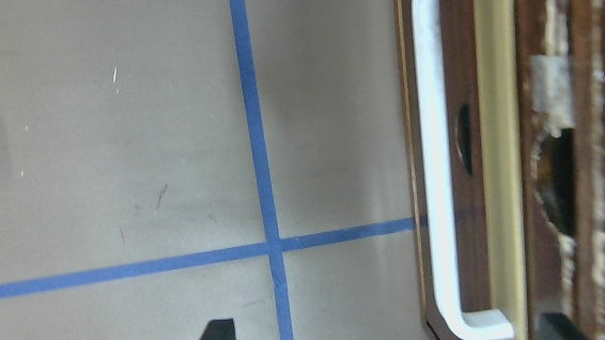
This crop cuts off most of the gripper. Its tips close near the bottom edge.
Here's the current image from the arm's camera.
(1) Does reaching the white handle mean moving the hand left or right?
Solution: Right
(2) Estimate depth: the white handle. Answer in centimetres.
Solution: 21.5 centimeters
